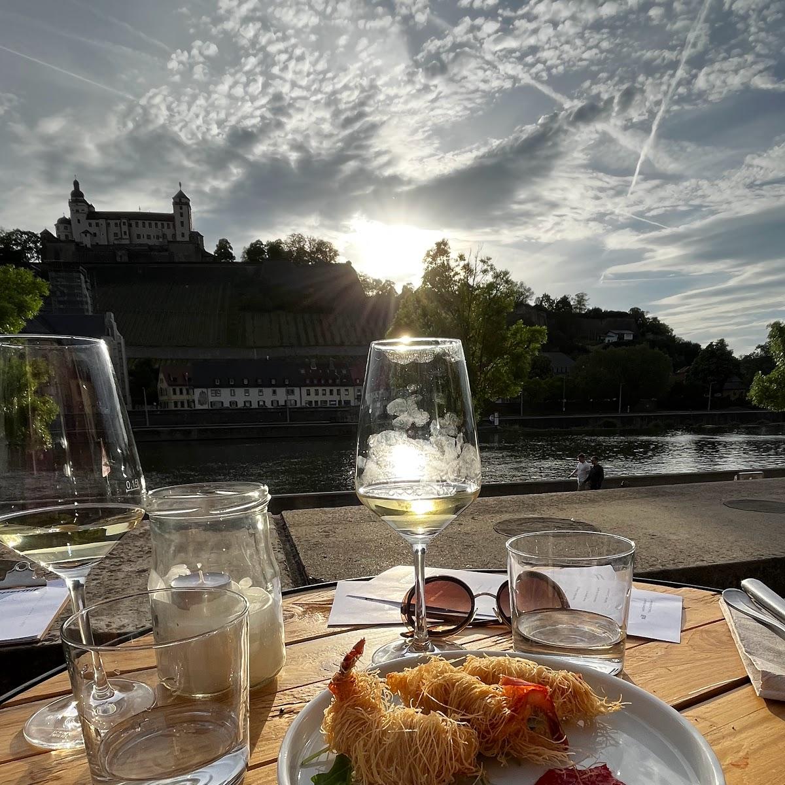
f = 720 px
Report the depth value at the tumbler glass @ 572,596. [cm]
About 47.6 centimetres.

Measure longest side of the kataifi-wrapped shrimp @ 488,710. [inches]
Somewhere around 3.9 inches.

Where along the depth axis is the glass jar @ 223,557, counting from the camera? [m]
It's about 0.471 metres away.

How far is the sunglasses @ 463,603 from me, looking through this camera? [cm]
That's 58.9 centimetres.

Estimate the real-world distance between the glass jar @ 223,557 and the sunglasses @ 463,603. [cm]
Best guess: 21.6 centimetres.

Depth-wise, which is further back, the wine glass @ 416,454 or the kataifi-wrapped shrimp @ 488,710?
The more distant is the wine glass.

